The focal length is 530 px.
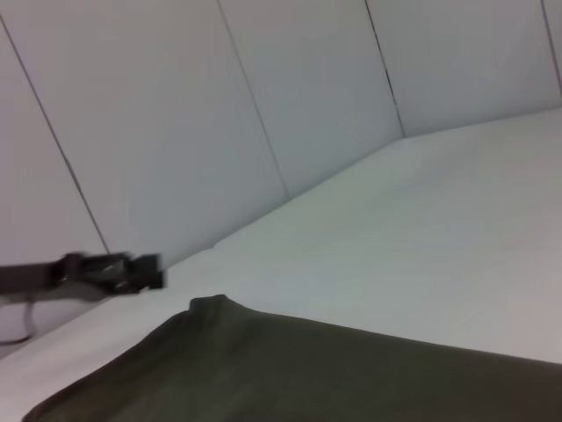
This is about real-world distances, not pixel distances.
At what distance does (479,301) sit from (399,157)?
27.61 inches

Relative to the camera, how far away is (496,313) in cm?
41.2

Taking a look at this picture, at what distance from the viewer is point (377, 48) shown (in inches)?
49.23

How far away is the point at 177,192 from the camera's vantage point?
953mm

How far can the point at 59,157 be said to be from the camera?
2.723 feet

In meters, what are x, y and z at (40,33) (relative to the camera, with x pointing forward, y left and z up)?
(0.819, 0.373, 0.273)

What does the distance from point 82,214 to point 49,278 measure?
310mm

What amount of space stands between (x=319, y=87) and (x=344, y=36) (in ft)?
0.464

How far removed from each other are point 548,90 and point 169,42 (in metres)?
0.702

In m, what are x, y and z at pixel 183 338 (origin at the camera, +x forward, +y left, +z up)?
(0.564, 0.108, -0.133)

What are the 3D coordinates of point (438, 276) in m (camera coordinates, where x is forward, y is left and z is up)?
(0.511, -0.146, -0.061)

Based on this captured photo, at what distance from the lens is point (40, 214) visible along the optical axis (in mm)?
813

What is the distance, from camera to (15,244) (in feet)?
2.596

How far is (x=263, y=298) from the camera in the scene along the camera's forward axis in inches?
24.21

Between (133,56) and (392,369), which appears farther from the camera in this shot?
(133,56)

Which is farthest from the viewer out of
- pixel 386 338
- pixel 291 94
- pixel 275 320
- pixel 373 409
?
pixel 291 94

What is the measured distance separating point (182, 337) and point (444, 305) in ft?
0.907

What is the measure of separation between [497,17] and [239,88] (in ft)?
1.664

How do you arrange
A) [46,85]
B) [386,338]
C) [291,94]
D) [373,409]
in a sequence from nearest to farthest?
[373,409] < [386,338] < [46,85] < [291,94]

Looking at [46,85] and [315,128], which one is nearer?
[46,85]

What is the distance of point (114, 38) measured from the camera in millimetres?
889

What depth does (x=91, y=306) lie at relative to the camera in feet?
2.805

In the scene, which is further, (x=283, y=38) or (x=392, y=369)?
(x=283, y=38)
